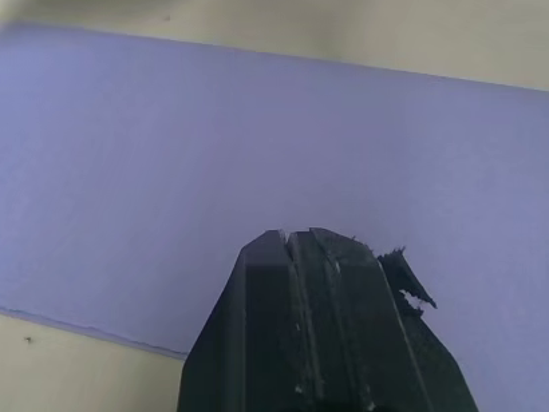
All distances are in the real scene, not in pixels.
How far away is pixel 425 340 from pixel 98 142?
0.286ft

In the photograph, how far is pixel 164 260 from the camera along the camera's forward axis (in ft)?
0.35

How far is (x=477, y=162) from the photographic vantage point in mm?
113

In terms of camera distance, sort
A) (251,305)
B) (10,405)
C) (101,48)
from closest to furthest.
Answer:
1. (251,305)
2. (10,405)
3. (101,48)

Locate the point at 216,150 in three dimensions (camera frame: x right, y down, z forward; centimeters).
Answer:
(-1.3, -1.2, 11.8)

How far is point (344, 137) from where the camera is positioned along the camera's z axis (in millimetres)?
119

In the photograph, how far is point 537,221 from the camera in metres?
0.10

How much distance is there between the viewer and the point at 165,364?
9.7 centimetres

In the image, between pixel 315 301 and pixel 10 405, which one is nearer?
pixel 315 301

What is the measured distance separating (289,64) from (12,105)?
7.0cm

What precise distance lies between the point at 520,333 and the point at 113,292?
7.6 centimetres

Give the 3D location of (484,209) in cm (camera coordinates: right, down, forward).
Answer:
(4.2, 0.1, 10.7)

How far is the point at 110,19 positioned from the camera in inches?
5.52

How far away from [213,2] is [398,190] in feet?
0.24

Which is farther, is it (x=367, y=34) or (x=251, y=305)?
(x=367, y=34)

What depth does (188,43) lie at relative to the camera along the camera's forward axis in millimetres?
135

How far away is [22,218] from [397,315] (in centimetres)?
8.5

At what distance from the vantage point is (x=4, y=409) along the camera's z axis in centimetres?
9.6

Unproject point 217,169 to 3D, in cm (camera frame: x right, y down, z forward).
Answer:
(-1.3, -0.8, 11.6)

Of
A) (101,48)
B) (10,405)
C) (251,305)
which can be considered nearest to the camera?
(251,305)

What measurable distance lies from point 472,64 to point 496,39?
12 mm

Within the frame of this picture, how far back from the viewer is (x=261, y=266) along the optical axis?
2.87 inches
